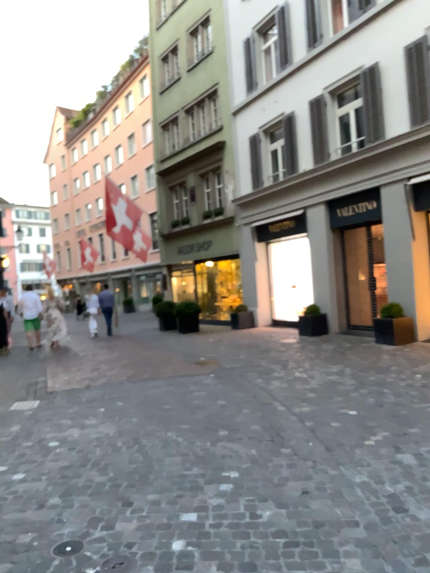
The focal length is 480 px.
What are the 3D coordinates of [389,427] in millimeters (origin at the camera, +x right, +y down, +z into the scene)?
(1528, 1282, 4203)

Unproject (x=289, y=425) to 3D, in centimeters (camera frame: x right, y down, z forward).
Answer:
(69, 134, 446)

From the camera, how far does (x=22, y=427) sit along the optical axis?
15.7 ft

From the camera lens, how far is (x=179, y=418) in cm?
486

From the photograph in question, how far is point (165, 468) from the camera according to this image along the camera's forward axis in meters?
3.57

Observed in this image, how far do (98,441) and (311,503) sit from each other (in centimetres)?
211

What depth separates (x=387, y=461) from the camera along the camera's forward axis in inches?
137

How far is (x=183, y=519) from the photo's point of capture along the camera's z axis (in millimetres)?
2779

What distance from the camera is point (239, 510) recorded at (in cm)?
286

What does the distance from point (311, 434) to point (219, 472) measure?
109cm

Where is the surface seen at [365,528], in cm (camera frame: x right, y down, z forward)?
(81, 133, 259)

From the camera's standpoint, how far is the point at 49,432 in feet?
15.1

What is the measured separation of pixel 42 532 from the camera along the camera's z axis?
2734 millimetres

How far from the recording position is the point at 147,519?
281 centimetres
